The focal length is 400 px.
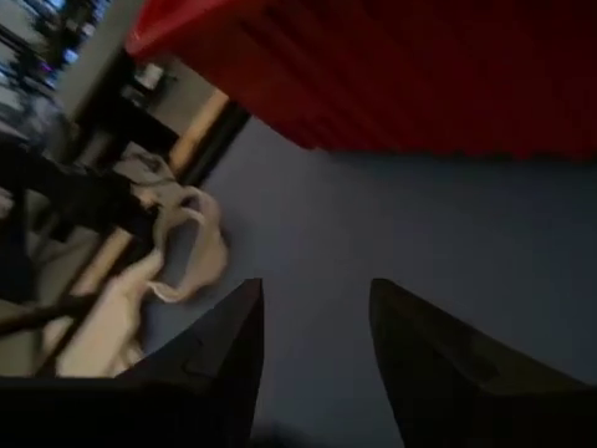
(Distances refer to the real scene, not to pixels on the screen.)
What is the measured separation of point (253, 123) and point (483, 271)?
1.329ft

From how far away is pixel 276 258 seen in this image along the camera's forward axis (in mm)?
443

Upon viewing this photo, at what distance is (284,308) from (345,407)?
0.117 meters

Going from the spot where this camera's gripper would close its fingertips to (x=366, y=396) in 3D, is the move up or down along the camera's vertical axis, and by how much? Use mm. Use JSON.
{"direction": "down", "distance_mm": 113}

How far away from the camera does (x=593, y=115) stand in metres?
0.216

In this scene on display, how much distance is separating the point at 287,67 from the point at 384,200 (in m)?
0.157

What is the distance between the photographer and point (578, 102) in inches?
8.32

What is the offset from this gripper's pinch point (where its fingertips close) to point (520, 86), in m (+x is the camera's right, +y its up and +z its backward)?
(0.111, 0.091, -0.108)

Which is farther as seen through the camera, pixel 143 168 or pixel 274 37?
pixel 143 168

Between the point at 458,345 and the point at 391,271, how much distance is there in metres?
0.281

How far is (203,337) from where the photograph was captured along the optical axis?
70mm

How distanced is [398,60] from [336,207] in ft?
0.656

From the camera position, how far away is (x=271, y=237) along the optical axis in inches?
18.22

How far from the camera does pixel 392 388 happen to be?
9.2cm

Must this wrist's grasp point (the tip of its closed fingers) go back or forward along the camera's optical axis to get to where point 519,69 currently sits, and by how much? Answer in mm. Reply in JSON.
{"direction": "forward", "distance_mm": 95}

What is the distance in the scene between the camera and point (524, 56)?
0.195 metres

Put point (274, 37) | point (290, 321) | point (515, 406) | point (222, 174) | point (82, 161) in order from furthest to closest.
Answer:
point (82, 161) → point (222, 174) → point (290, 321) → point (274, 37) → point (515, 406)

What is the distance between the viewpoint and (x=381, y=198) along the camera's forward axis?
38.7cm

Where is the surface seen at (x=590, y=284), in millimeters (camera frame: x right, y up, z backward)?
(179, -37, -256)

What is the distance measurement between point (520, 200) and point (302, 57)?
0.188 m

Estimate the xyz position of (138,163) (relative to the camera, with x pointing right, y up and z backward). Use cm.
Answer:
(-30.6, 11.5, -75.6)

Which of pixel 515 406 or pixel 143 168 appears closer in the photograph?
pixel 515 406

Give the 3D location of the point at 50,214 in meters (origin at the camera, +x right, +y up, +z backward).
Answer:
(-0.564, 0.021, -0.884)

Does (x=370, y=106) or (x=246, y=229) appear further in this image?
(x=246, y=229)

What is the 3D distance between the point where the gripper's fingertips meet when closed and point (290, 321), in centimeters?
29.3

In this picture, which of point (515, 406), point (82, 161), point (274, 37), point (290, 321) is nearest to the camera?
point (515, 406)

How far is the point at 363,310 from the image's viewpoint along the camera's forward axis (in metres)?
0.347
